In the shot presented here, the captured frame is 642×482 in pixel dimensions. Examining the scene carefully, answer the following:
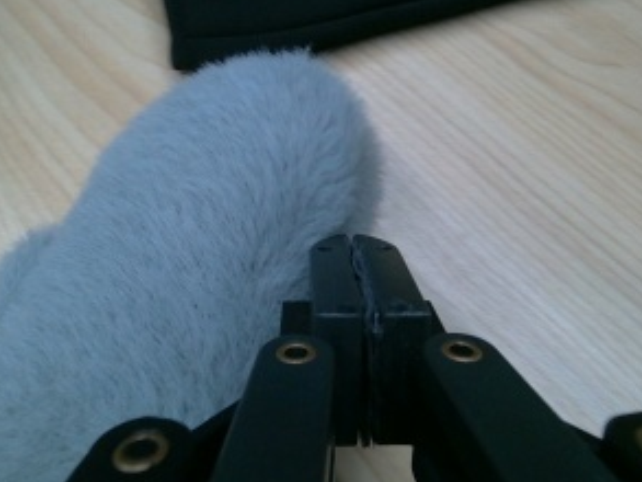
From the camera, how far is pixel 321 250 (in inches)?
3.91

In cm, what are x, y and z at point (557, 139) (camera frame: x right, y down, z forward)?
(7.2, -3.1, 14.6)

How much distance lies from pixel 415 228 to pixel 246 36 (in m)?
0.084

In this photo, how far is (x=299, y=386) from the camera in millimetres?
62

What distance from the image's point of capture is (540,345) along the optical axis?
121mm

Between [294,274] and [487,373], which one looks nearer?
[487,373]

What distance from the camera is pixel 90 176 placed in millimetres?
136

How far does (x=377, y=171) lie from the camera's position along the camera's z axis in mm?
140

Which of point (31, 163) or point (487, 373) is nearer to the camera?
point (487, 373)

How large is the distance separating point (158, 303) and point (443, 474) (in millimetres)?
67

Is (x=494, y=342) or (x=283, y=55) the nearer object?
(x=494, y=342)

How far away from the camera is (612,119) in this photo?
0.486 feet

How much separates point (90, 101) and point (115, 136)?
0.021 metres

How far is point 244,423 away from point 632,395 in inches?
4.10

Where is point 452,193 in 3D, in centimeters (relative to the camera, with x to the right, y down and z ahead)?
(3.8, -1.4, 14.0)

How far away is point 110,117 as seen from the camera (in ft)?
0.519

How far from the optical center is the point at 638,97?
151mm

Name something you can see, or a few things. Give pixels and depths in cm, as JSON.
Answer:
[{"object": "black glove", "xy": [340, 12], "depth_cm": 15.7}]
